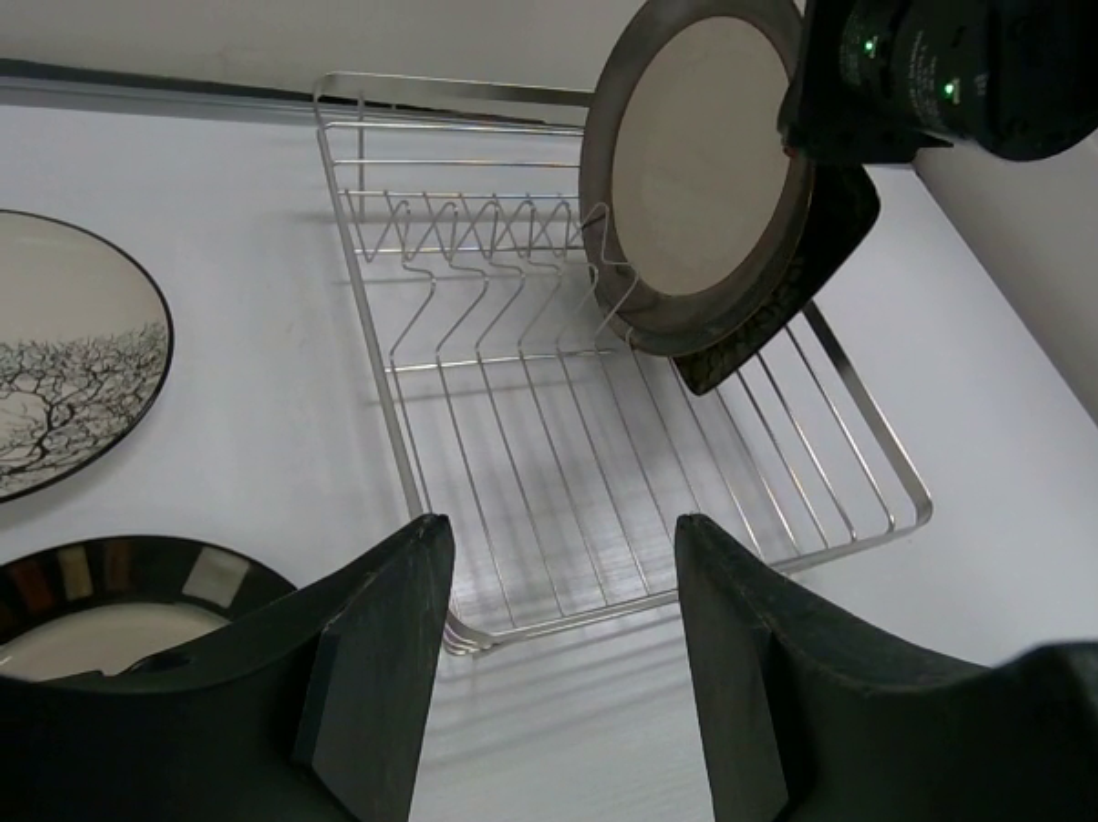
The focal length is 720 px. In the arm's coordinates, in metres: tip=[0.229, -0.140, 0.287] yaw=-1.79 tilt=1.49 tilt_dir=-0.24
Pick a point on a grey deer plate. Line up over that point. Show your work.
Grey deer plate: at (86, 328)
Where the gripper would land: (424, 767)
Error right in the image ≈ -0.239 m
Error up in the image ≈ 0.238 m
Image right, in the arm's axes = (cos(yaw), sin(yaw)) = (cos(-1.79), sin(-1.79)) = (-0.217, -0.976)
Image up, in the arm's axes = (-sin(yaw), cos(yaw)) = (0.976, -0.217)
Move = error right · image right + error up · image up = -0.239 · (-0.217, -0.976) + 0.238 · (0.976, -0.217) = (0.284, 0.182) m
Goal = tip + move = (0.229, -0.140) + (0.284, 0.182) = (0.513, 0.042) m
Length of the move = √(0.284² + 0.182²) = 0.337 m
Lined up to begin with (within 0.02 m)? 0.337 ≥ 0.02, so no
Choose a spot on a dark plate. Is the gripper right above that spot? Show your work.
Dark plate: at (662, 323)
Where the gripper would land: (424, 767)
Error right in the image ≈ 0.121 m
Error up in the image ≈ 0.279 m
Image right, in the arm's axes = (cos(yaw), sin(yaw)) = (cos(-1.79), sin(-1.79)) = (-0.217, -0.976)
Image up, in the arm's axes = (-sin(yaw), cos(yaw)) = (0.976, -0.217)
Move = error right · image right + error up · image up = 0.121 · (-0.217, -0.976) + 0.279 · (0.976, -0.217) = (0.246, -0.179) m
Goal = tip + move = (0.229, -0.140) + (0.246, -0.179) = (0.475, -0.319) m
Length of the move = √(0.246² + (-0.179)²) = 0.304 m
Lined up (within 0.02 m)? 0.304 ≥ 0.02, so no
